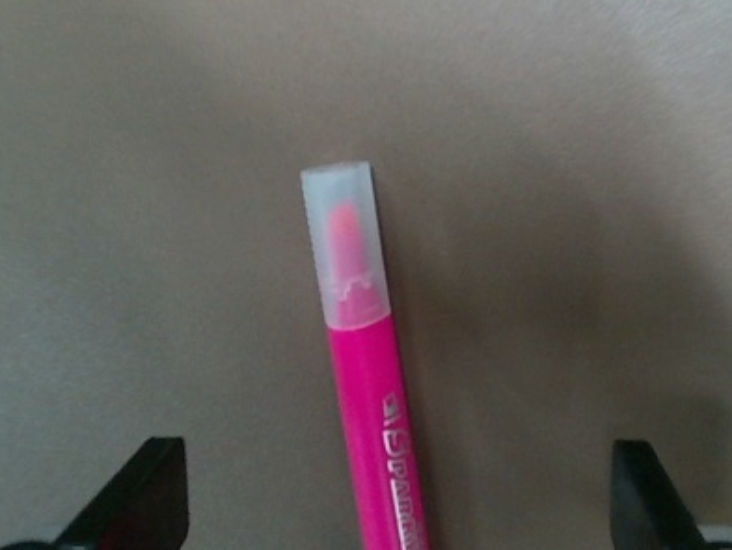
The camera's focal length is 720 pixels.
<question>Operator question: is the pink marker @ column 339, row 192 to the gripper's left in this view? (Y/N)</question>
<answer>Y</answer>
